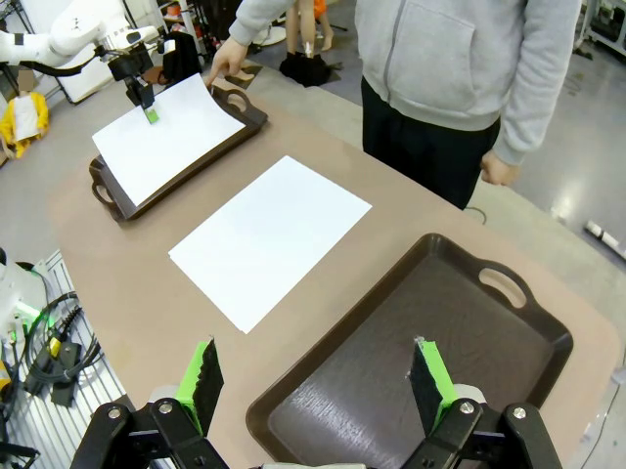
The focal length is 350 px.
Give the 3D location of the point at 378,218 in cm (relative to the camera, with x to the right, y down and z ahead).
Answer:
(10.3, -4.5, 58.2)

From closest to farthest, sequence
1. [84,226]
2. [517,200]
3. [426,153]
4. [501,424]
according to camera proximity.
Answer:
[501,424] < [84,226] < [426,153] < [517,200]

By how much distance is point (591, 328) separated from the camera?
0.426m

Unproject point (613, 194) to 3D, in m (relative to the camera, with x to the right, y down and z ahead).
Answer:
(1.873, -0.318, 1.640)

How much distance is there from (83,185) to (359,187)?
66.2 centimetres

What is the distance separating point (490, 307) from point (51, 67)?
935mm

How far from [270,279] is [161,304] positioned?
0.187 m

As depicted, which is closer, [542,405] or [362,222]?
[542,405]

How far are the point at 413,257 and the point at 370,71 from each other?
16.68 inches

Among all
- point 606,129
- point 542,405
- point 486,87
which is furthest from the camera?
point 606,129

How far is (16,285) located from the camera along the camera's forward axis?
61.6cm

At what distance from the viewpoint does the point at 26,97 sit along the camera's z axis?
8.305 ft

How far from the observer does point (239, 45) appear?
74.4 centimetres

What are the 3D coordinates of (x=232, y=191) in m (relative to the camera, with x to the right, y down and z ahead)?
(-0.159, -0.101, 0.652)

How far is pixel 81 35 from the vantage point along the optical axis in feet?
1.608

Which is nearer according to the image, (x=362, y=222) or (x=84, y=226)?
(x=362, y=222)

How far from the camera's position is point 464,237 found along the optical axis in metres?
0.543

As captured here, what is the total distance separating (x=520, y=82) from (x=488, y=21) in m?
0.118

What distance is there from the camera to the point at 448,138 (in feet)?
2.287

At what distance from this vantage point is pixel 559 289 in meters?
0.469

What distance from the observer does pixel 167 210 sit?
0.646m

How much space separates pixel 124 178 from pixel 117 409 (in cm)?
73.1

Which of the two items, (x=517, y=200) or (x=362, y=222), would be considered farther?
(x=517, y=200)
